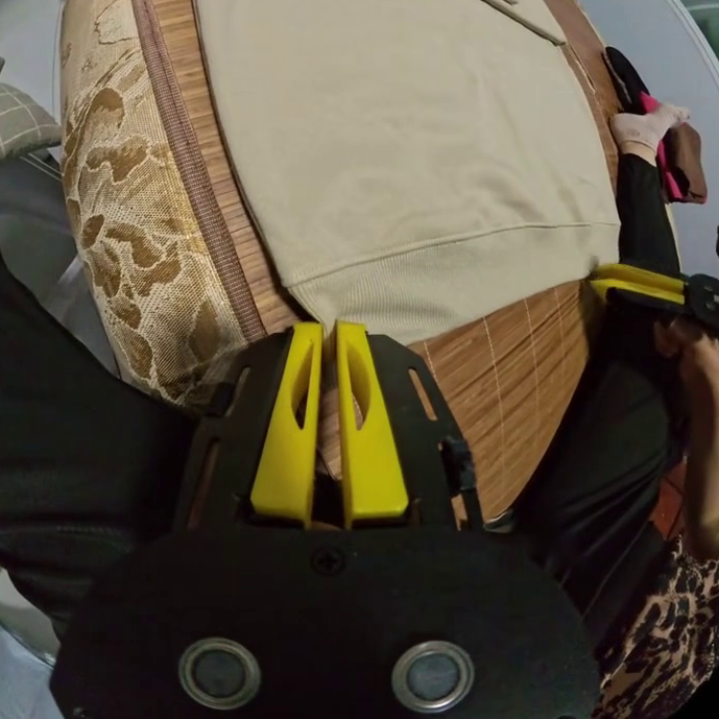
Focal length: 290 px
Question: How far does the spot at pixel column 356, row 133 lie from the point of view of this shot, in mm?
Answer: about 163 mm

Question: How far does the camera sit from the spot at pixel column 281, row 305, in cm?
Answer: about 16.5 cm

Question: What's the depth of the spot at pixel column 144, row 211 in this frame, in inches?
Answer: about 5.1 in

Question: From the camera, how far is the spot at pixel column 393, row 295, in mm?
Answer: about 189 mm

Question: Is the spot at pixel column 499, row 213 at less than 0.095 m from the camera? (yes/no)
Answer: no

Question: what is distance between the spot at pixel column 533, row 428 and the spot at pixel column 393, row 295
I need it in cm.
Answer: about 26.1 cm

